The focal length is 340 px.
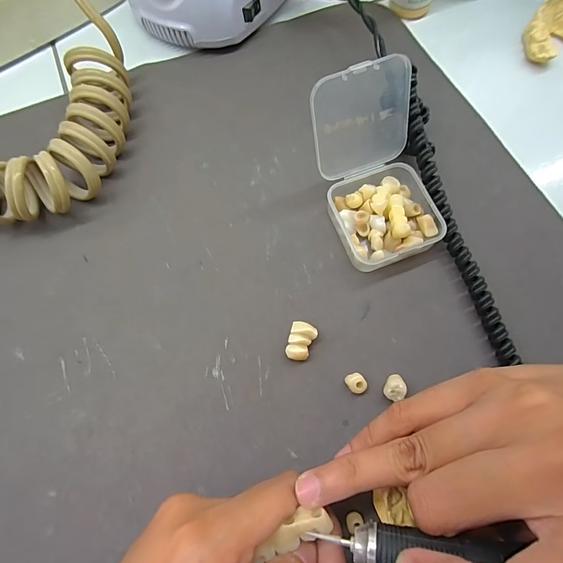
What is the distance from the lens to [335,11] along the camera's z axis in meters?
0.270

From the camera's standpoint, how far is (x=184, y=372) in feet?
0.608

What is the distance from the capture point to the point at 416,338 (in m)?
0.188

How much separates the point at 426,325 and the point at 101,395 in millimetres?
181

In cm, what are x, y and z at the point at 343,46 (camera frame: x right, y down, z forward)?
(4.7, -17.8, 25.6)

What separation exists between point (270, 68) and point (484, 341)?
239mm

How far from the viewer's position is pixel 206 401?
180mm

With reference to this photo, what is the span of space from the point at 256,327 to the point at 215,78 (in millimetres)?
193

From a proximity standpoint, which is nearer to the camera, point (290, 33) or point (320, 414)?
point (320, 414)

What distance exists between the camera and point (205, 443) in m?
0.174

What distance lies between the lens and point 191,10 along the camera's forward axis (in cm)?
23.5

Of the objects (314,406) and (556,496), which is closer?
(556,496)

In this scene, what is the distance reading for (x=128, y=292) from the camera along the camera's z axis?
201mm

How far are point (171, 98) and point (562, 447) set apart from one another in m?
0.282

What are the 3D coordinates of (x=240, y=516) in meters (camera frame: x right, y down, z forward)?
(-0.015, 0.085, 0.124)

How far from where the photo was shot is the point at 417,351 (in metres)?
0.186

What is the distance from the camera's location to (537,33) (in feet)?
0.797

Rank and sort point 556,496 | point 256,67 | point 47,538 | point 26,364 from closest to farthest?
1. point 556,496
2. point 47,538
3. point 26,364
4. point 256,67

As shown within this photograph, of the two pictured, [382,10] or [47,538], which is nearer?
[47,538]

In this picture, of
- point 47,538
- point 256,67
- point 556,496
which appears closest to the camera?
point 556,496

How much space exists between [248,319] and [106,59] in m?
0.191

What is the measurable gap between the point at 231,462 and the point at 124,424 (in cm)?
5.9

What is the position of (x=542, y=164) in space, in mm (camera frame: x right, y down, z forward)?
(229, -103, 297)
